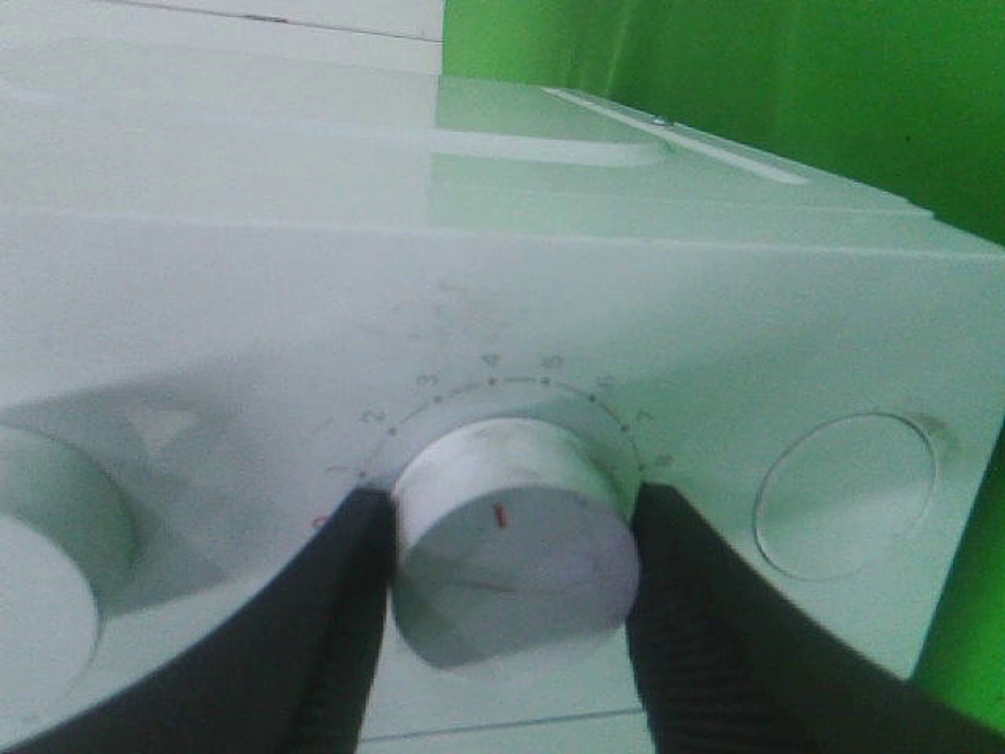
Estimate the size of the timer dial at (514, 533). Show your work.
Real size ≈ 3.1 cm
Edge pixels: (396, 561), (621, 509)
Size in pixels = sqrt((621 - 396)^2 + (561 - 509)^2) = 231 px
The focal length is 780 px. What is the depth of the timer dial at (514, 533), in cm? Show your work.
Distance = focal length * real size / size in pixels = 780 * 3.1 / 231 = 10.5 cm
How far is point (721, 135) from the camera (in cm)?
25.6
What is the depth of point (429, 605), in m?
0.106
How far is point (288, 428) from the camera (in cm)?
10.9
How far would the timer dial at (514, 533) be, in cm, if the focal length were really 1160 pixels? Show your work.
Distance = focal length * real size / size in pixels = 1160 * 3.1 / 231 = 15.6 cm
